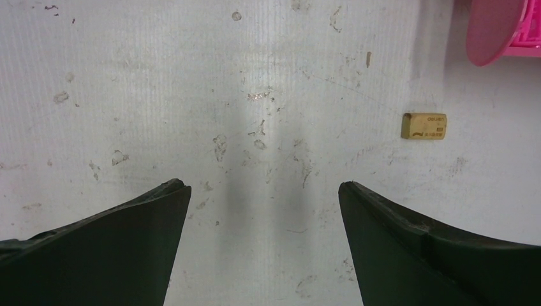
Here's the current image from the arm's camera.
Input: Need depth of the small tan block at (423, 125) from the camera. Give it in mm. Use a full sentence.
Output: The small tan block at (423, 125) has a depth from the camera of 226 mm.
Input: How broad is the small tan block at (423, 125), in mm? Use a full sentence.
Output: The span of the small tan block at (423, 125) from edge to edge is 21 mm.
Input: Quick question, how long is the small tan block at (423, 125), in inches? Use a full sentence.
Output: In real life, the small tan block at (423, 125) is about 1.4 in long.
